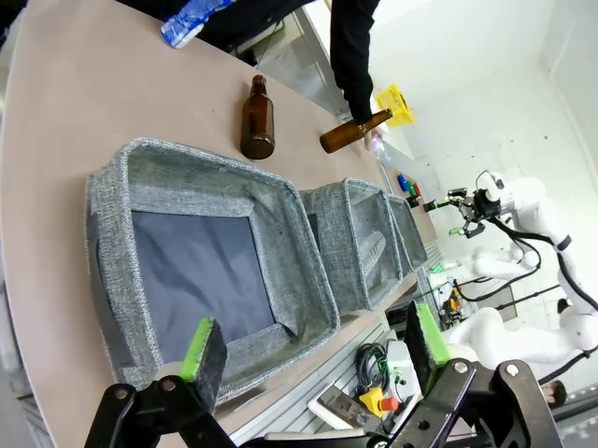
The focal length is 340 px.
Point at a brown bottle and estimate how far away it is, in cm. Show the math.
Pixel: (258, 109)
Edges: (242, 117), (272, 117)
Apparent size = 272 - 242 = 30 px
True size ~ 4.9 cm
Distance = focal length * true size / apparent size = 340 * 4.9 / 30 = 55.5 cm
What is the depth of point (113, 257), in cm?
23.7
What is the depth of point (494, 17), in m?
1.949
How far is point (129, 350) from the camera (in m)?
0.236
